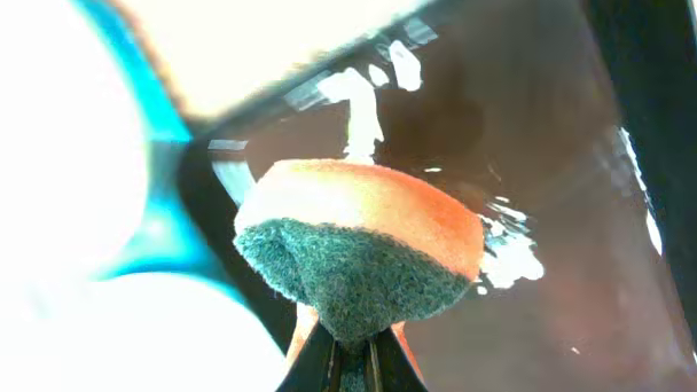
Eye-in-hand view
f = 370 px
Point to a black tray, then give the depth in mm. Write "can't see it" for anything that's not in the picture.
(538, 161), 164 mm
